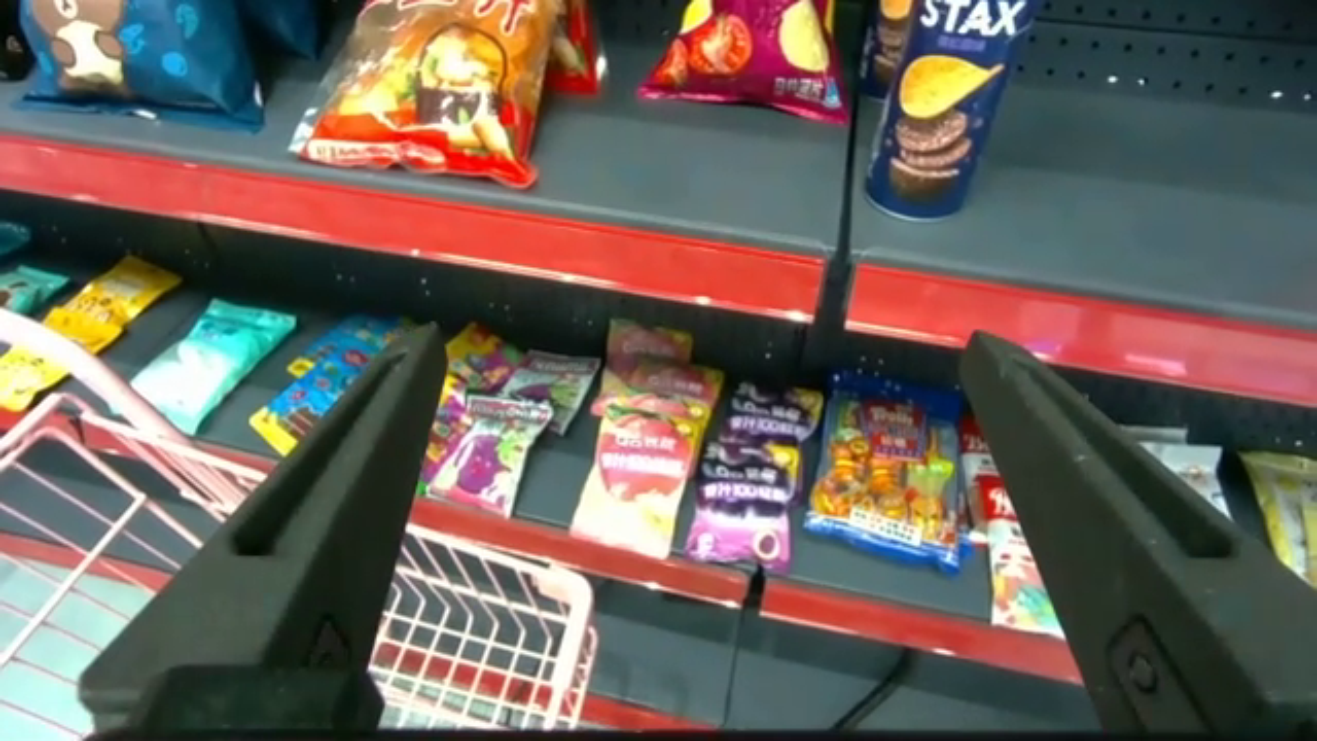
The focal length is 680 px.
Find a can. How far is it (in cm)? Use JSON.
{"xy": [968, 31], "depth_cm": 35.9}
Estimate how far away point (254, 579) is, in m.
0.077
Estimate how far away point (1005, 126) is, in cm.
53.8
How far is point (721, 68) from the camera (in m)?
0.519
